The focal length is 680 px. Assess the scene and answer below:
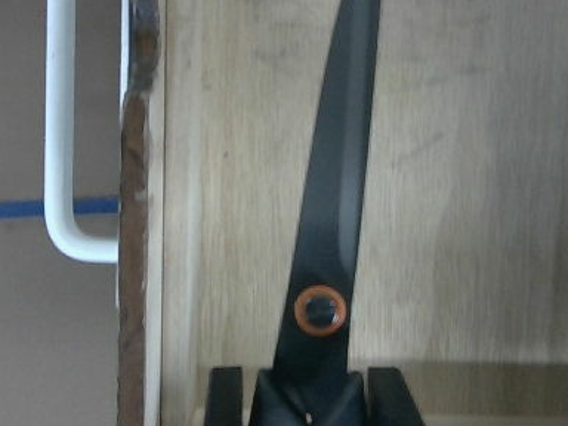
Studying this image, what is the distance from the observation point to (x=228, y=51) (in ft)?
0.956

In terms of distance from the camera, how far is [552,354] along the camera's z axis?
12.15 inches

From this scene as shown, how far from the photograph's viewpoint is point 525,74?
0.970 ft

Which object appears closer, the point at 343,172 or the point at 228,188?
the point at 343,172

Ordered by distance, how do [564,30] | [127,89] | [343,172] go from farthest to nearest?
1. [564,30]
2. [127,89]
3. [343,172]

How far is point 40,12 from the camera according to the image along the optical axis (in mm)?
396

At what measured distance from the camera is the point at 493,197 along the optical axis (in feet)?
0.988

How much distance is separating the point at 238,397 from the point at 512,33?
21.7cm

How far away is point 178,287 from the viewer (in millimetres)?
269

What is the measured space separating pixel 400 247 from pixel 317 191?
0.152 meters

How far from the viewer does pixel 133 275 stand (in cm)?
23.0

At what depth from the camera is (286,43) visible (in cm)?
29.2

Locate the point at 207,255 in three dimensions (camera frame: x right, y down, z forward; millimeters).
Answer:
(-33, 18, 300)

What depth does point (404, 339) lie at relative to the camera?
30.6 cm

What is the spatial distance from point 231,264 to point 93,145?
0.503 ft

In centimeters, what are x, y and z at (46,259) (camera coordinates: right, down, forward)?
(-14.4, 2.8, 41.1)

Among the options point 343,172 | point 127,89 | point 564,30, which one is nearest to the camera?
point 343,172

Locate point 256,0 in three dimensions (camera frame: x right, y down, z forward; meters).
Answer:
(-0.012, -0.092, 0.290)

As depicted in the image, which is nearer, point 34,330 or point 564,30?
point 564,30

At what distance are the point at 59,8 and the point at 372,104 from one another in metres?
0.148

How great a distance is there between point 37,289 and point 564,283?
29.1 centimetres

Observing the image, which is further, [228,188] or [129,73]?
[228,188]
